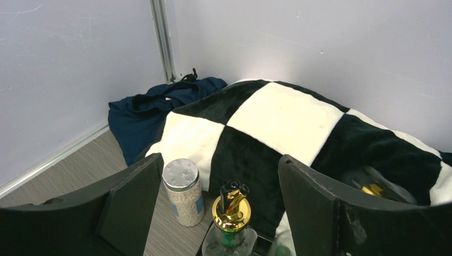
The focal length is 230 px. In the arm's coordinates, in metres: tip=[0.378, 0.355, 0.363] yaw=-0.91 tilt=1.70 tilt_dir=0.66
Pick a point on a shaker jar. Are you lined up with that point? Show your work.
Shaker jar: at (181, 173)
Spot straight below the gripper: (218, 212)
Error right in the picture ≈ -0.060 m
Error up in the picture ≈ 0.128 m
Picture right, in the arm's axes = (cos(yaw), sin(yaw)) = (cos(-0.91), sin(-0.91)) = (0.614, -0.790)
Picture up, in the arm's axes = (-sin(yaw), cos(yaw)) = (0.790, 0.614)
Move = error right × picture right + error up × picture up = -0.060 × (0.614, -0.790) + 0.128 × (0.790, 0.614) = (0.064, 0.126) m
Target = tip + move = (0.378, 0.355) + (0.064, 0.126) = (0.442, 0.481) m
Length of the move = √(0.064² + 0.126²) = 0.141 m
Lined up (within 0.02 m)? 0.141 ≥ 0.02, so no
